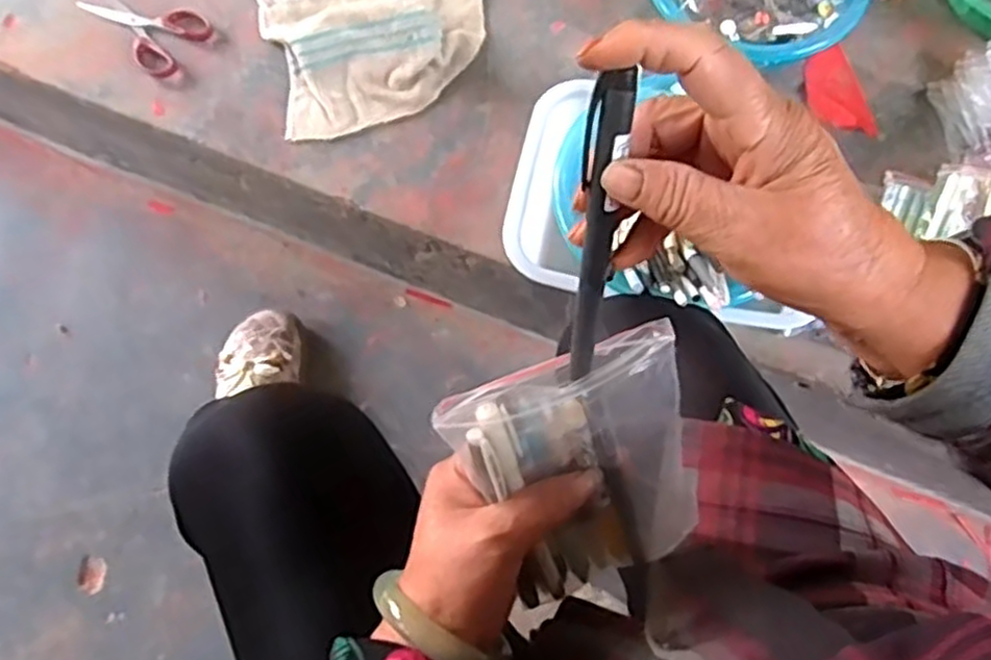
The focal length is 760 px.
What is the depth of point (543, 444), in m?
0.377
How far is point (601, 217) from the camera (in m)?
0.297
